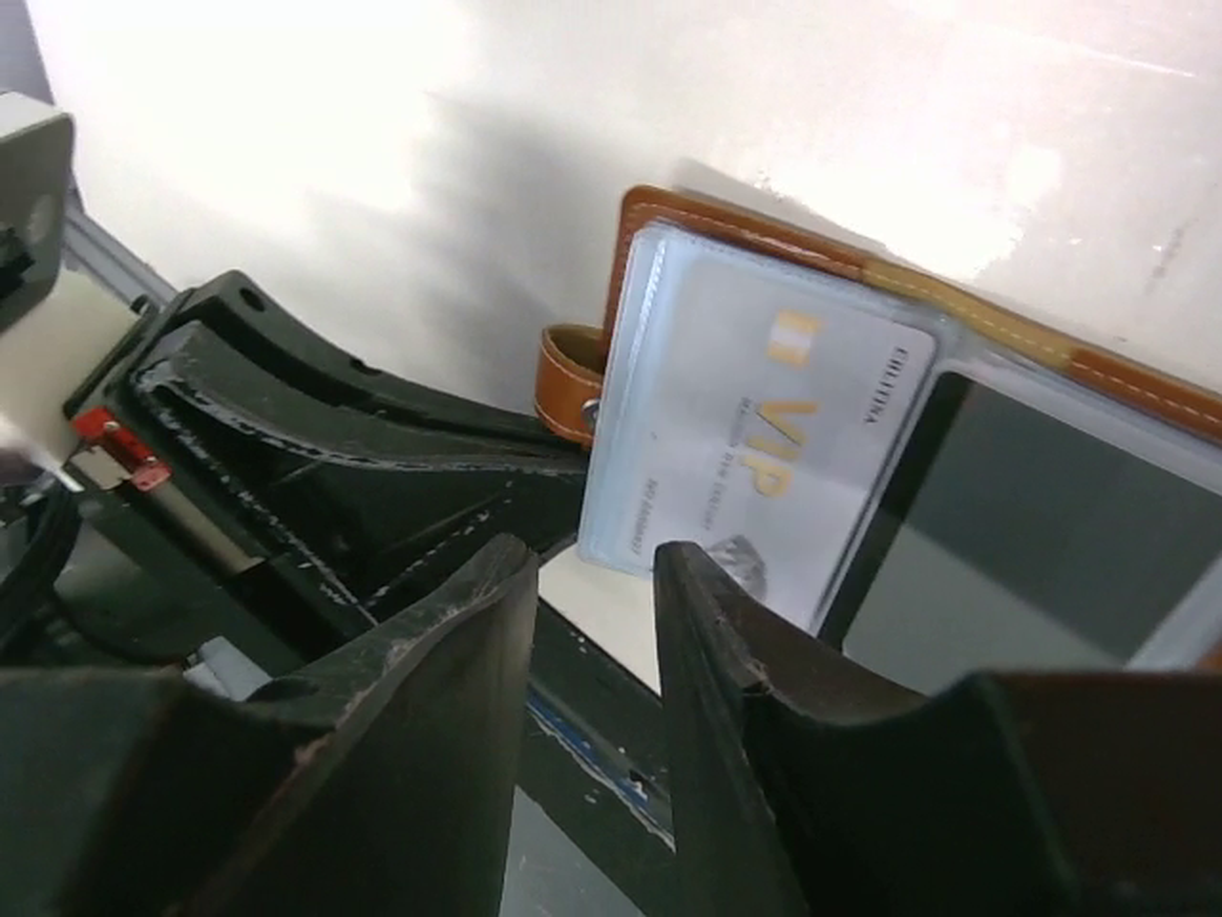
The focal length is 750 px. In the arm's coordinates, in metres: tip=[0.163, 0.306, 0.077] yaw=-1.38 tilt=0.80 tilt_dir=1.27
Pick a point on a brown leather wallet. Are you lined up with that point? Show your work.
Brown leather wallet: pixel (575, 352)
Going straight down, the gripper lands at: (741, 458)
Offset right in the image ~ -0.048 m
Offset up in the image ~ 0.017 m
Image right, in the arm's axes = (cos(yaw), sin(yaw)) = (cos(-1.38), sin(-1.38)) = (0.190, -0.982)
Image up, in the arm's axes = (-sin(yaw), cos(yaw)) = (0.982, 0.190)
Move = offset right * image right + offset up * image up = -0.048 * (0.190, -0.982) + 0.017 * (0.982, 0.190) = (0.008, 0.050) m
Goal = tip + move = (0.163, 0.306) + (0.008, 0.050) = (0.171, 0.356) m
Distance to move = sqrt(0.008**2 + 0.050**2) = 0.051 m
Lined up (within 0.02 m)? 0.051 >= 0.02, so no
